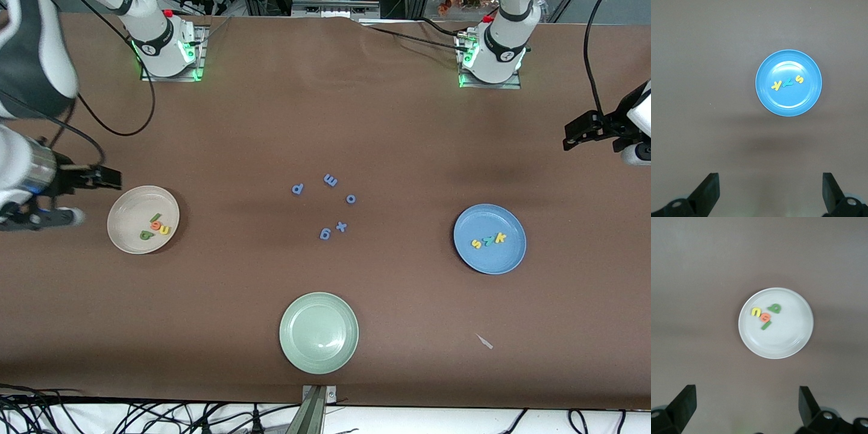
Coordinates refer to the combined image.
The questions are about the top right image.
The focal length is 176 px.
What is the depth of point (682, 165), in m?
0.583
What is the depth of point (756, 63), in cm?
52.9
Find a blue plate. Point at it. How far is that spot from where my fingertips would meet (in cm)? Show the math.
Where the fingertips would meet: pixel (771, 176), depth ≈ 16.4 cm
Blue plate: pixel (772, 102), depth ≈ 54.0 cm
Ahead = object depth - fingertip depth = 54.0 - 16.4 = 37.6 cm
Right of the fingertips ≈ -2.0 cm
Down from the fingertips ≈ -8.8 cm
Distance = sqrt(ahead^2 + right^2 + down^2) = sqrt(37.6^2 + (-2.0)^2 + (-8.8)^2) = 38.7 cm
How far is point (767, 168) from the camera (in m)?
0.594
